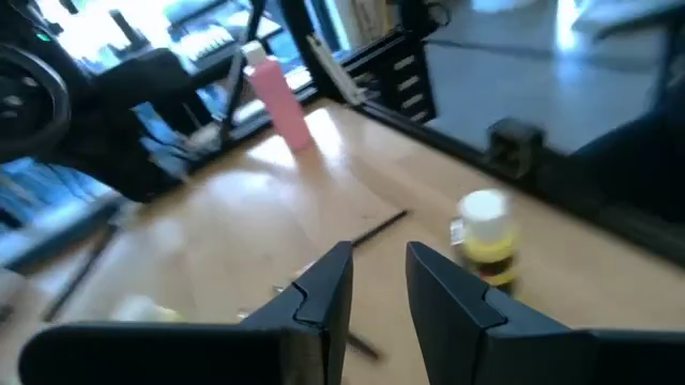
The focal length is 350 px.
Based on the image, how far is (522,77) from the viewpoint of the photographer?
2.035 m

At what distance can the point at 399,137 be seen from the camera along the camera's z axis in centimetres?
48.5

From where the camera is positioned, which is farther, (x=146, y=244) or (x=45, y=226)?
(x=45, y=226)

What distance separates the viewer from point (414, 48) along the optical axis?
717 mm

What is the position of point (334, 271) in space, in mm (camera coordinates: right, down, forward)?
(-3, 18, 81)

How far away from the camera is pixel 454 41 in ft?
9.179

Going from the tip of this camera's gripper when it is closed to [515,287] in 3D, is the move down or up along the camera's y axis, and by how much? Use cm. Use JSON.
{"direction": "down", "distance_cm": 4.9}

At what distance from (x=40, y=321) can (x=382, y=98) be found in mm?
672

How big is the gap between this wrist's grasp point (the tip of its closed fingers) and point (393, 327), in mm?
193

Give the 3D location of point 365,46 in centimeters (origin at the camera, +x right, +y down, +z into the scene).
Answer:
(4.2, -32.1, 74.1)

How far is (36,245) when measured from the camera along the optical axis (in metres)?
0.572

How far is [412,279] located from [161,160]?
64.2 centimetres

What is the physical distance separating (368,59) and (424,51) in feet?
0.418

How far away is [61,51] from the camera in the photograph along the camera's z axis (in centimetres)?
25.4

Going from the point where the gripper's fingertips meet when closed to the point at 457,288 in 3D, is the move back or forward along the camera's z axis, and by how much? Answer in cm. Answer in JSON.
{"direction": "back", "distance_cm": 3.7}

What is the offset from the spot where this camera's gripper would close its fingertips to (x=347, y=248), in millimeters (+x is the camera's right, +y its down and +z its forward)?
(-10, -4, -11)

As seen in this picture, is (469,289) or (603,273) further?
(603,273)

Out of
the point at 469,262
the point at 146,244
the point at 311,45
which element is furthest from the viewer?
the point at 311,45

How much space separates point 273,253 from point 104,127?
0.202 m

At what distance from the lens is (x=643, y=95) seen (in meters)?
1.575

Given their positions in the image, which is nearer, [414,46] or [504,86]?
[414,46]

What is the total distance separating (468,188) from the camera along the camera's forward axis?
1.200 ft

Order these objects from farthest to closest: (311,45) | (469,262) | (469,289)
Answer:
(311,45) > (469,262) > (469,289)

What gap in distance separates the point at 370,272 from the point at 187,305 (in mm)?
208

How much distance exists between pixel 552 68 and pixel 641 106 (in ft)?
1.932

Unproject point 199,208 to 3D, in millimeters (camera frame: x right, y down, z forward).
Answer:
(-222, 18, 524)

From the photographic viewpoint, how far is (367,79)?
28.04 inches
